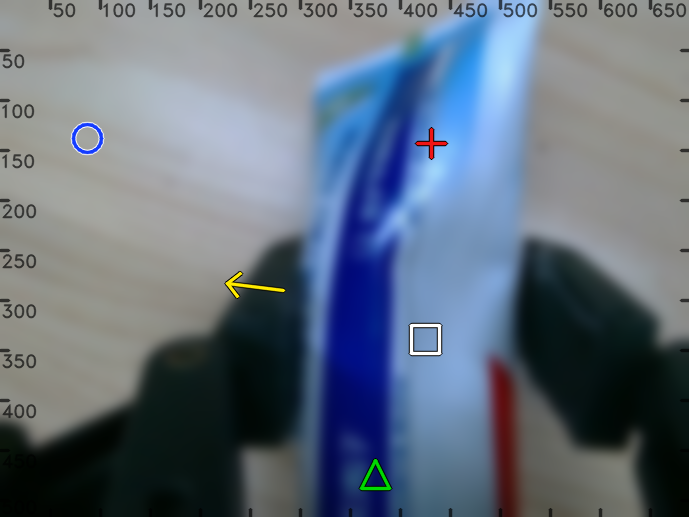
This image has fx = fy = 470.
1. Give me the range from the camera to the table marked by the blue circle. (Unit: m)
0.119 m
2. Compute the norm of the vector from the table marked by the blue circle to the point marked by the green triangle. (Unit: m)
0.104 m
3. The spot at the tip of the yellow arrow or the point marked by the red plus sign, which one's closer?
The point marked by the red plus sign
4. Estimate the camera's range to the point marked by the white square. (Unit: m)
0.076 m
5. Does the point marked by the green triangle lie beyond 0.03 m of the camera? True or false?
True
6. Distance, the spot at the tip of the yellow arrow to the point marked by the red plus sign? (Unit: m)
0.058 m
